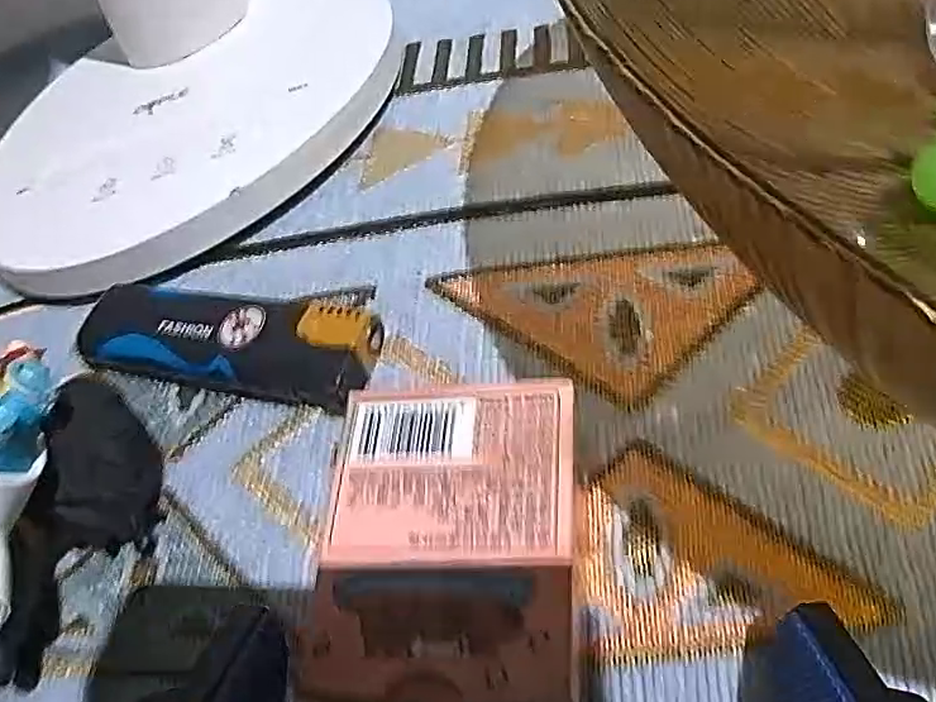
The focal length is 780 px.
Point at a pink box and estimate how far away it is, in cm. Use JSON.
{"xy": [445, 554], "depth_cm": 11.7}
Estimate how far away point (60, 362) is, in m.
0.184
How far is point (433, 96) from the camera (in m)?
0.216
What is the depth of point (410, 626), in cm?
11.2
